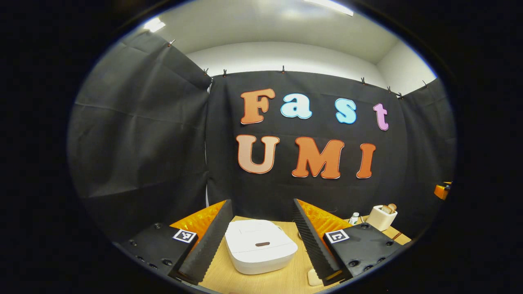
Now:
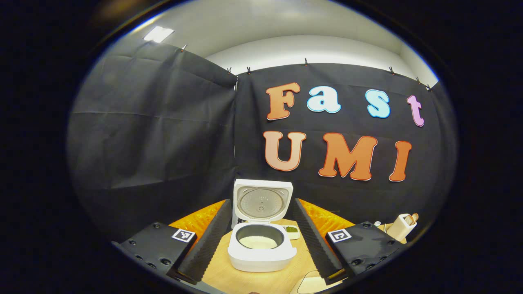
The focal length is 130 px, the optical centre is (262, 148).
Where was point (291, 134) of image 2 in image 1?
[265, 138]
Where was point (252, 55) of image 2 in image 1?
[228, 58]
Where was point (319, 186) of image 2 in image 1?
[293, 186]
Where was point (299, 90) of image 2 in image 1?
[274, 96]
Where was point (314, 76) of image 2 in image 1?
[289, 83]
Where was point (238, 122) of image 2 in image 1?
[209, 125]
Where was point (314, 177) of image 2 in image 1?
[287, 178]
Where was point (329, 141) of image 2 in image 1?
[300, 145]
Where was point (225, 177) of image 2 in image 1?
[198, 182]
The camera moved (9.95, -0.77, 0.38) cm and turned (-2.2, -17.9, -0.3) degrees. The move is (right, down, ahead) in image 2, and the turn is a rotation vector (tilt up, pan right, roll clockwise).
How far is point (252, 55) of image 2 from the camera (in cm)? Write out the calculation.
Same point in image 1: (228, 58)
Lens distortion: too large to triangulate
Depth by eye: about 104.0 cm
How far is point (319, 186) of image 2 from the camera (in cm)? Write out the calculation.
Same point in image 1: (293, 186)
Lens distortion: too large to triangulate
Depth by eye: about 75.8 cm
